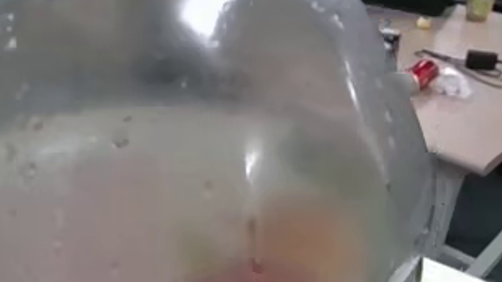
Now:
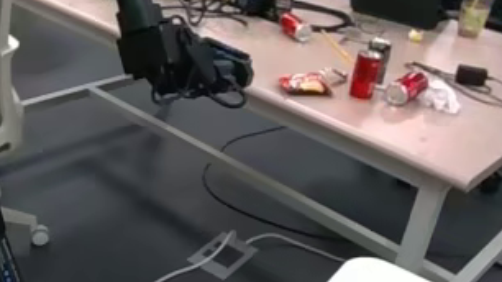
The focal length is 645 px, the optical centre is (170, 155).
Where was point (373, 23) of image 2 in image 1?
[380, 13]
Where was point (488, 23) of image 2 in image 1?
[495, 6]
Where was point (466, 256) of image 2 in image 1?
[486, 239]
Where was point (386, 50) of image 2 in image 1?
[395, 39]
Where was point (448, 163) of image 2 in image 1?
[464, 149]
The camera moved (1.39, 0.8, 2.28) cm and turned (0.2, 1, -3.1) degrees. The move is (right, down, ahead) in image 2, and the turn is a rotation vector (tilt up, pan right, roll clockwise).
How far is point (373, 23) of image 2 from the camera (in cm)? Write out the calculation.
Match in image 1: (380, 13)
Lens distortion: small
With the camera's turn undone = (380, 13) rotated by (-0.2, -1, 3.1) degrees = (375, 27)
Disparity in y = 27 - 23 = 4 px, too small to triangulate
Depth by eye ≈ 198.5 cm
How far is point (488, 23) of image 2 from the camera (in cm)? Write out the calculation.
Match in image 1: (495, 6)
Lens distortion: small
With the camera's turn undone = (495, 6) rotated by (-0.2, -1, 3.1) degrees = (488, 27)
Disparity in y = 27 - 23 = 4 px, too small to triangulate
Depth by eye ≈ 254.0 cm
